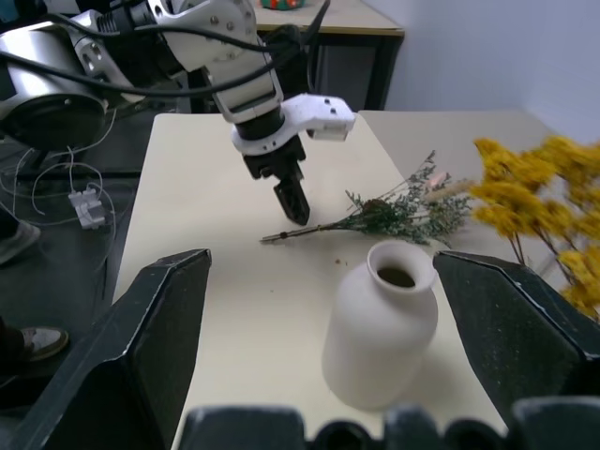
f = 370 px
<question>Determine the physical width of the bottle vase @ <380, 323>.</question>
<answer>7.7 cm</answer>
<question>Give me the range from the camera to the bottle vase @ <380, 323>.</question>
<answer>25.7 cm</answer>
